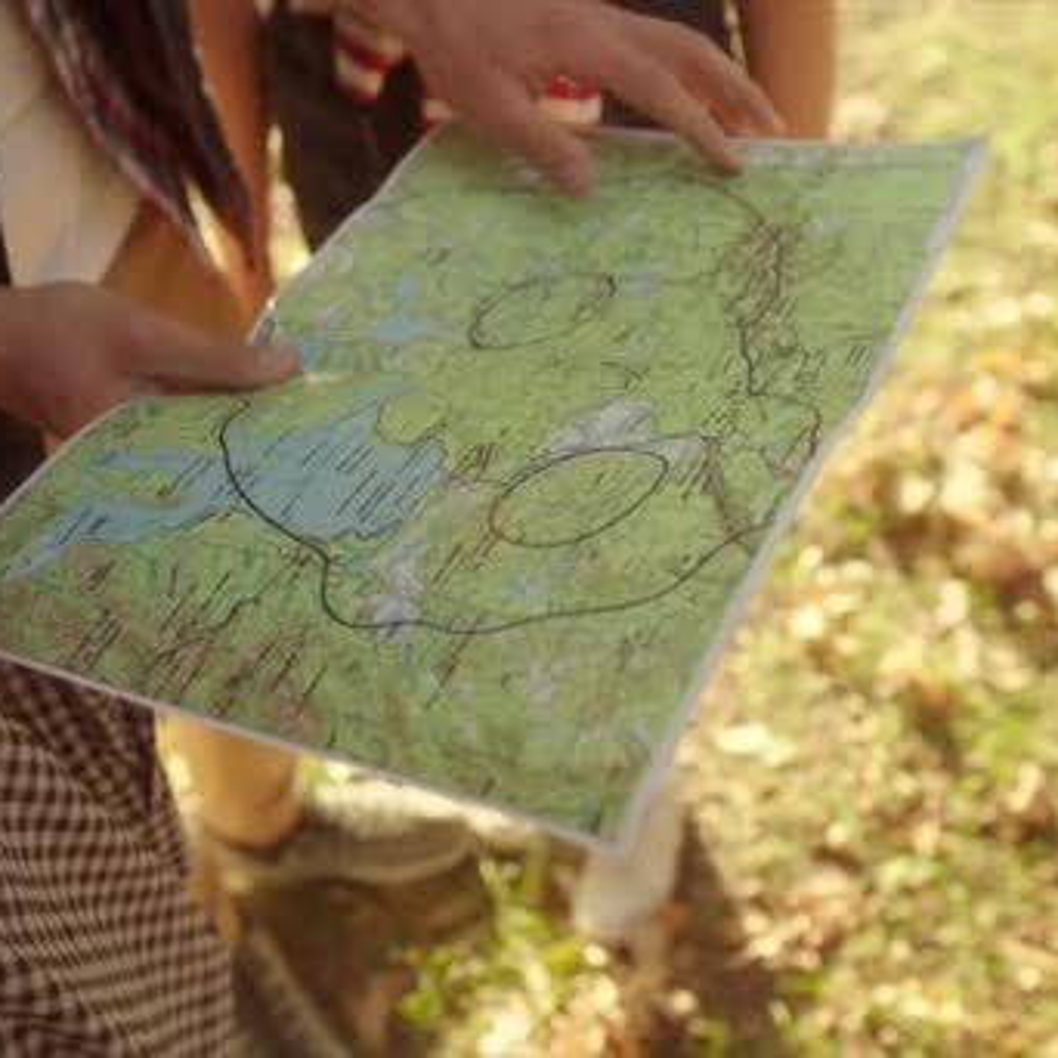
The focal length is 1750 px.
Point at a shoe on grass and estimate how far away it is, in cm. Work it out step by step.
Location: (351, 839)
Edge pixels: (211, 855), (465, 827)
Span in the image = √((465 - 211)² + (855 - 827)²) = 256 px
Physical span ≈ 21.5 cm
Depth = focal length · physical span / span in the image = 1750 · 21.5 / 256 = 147.0 cm
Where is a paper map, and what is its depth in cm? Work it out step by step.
Location: (481, 471)
Edge pixels: (35, 666), (972, 165)
Span in the image = √((972 - 35)² + (666 - 165)²) = 1063 px
Physical span ≈ 45.0 cm
Depth = focal length · physical span / span in the image = 1750 · 45.0 / 1063 = 74.1 cm
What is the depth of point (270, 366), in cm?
79.7
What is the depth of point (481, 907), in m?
1.441
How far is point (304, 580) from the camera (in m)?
0.702
